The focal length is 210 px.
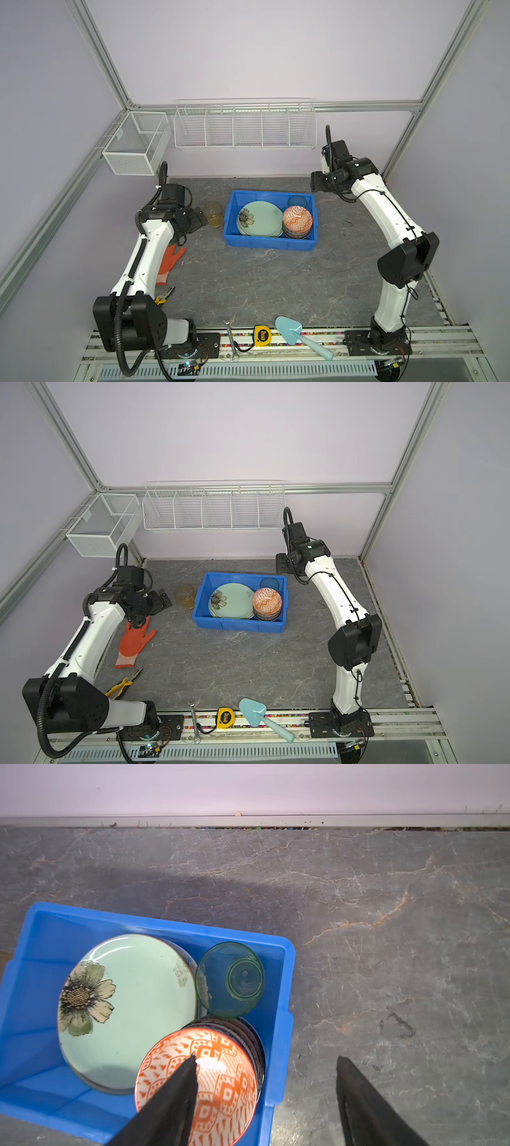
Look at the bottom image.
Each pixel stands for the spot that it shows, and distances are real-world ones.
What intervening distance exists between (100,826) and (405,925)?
0.581 metres

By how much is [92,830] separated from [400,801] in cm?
56.5

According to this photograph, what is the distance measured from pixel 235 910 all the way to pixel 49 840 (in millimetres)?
410

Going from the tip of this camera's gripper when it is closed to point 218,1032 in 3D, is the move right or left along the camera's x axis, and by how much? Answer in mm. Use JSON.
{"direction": "left", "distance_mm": 39}

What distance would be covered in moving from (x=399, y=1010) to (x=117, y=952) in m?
0.428

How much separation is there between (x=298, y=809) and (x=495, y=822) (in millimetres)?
325

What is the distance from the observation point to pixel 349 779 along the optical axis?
1.013 feet

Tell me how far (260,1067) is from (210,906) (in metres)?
0.249

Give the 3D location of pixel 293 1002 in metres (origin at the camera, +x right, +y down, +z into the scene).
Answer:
(0.061, 0.068, 0.332)

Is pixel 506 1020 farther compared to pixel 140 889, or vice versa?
pixel 140 889

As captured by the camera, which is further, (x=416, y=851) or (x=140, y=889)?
(x=140, y=889)

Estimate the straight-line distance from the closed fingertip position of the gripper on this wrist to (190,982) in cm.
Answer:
24.1

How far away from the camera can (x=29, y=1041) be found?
32.4cm

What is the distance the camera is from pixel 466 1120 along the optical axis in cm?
27.9

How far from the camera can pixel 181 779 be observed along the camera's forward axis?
1.129ft

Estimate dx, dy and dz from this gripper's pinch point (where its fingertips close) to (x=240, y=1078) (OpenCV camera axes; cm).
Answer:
(-1.8, 6.5, 11.8)

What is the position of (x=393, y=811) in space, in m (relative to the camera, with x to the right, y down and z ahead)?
(0.239, -0.232, 0.351)

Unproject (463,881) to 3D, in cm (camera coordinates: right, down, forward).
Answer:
(32.4, -10.7, 31.2)

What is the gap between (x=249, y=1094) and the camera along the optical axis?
0.704ft

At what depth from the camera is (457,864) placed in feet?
1.037

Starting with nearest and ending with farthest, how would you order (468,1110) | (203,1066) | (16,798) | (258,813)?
(203,1066)
(468,1110)
(258,813)
(16,798)

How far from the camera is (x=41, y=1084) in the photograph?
32.1 centimetres

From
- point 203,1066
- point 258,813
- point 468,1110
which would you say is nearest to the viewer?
point 203,1066

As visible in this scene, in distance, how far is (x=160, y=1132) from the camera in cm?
7.5

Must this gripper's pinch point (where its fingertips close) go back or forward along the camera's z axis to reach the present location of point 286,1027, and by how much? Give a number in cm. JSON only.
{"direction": "forward", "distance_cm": 14.1}

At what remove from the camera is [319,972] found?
33.0 cm

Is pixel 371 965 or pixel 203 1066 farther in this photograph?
pixel 371 965
